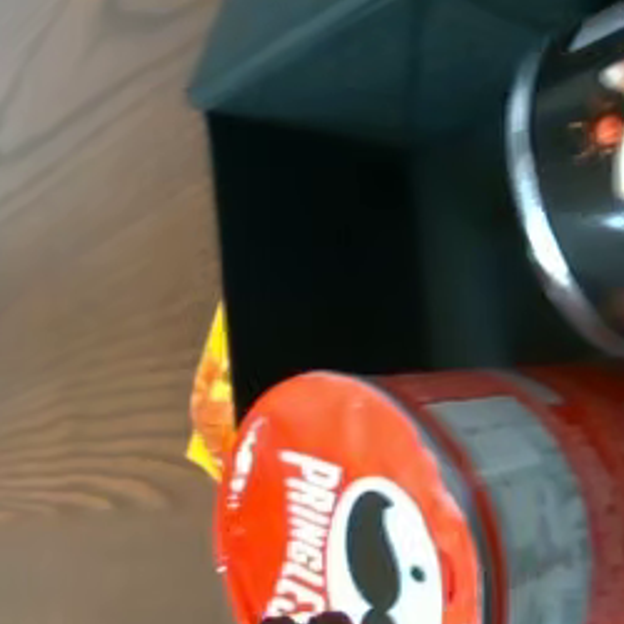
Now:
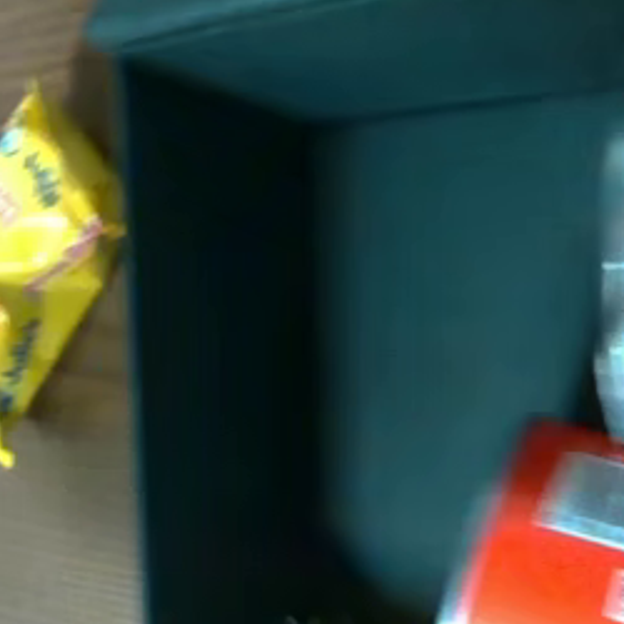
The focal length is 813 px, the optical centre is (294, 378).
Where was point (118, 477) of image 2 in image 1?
hidden
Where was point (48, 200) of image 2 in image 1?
hidden
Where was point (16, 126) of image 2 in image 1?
hidden
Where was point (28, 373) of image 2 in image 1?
hidden
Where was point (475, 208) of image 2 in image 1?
out of view
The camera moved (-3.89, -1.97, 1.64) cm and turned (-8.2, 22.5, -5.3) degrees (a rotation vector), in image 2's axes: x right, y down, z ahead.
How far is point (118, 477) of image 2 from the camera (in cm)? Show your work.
Same point in image 1: hidden, so can't triangulate
Depth: about 26.5 cm
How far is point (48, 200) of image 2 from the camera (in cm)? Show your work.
Same point in image 1: hidden, so can't triangulate
Depth: about 22.6 cm
